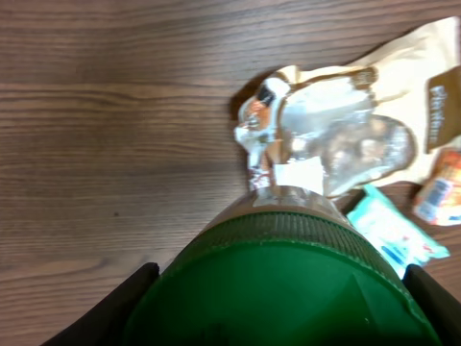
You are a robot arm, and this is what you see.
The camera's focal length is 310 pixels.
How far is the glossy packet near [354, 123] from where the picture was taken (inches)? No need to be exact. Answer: 11 inches.
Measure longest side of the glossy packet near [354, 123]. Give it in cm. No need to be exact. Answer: 20 centimeters.
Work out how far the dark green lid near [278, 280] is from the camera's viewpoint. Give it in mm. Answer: 63 millimeters.
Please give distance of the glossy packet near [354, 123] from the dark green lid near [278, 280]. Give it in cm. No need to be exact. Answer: 23 centimeters.
